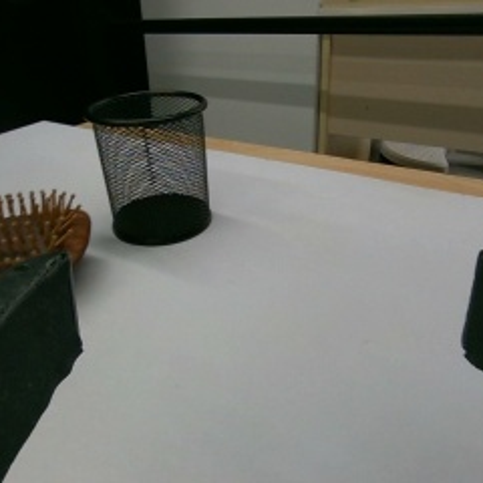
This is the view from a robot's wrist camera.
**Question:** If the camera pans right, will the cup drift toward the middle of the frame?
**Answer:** no

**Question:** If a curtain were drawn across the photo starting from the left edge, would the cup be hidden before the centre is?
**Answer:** yes

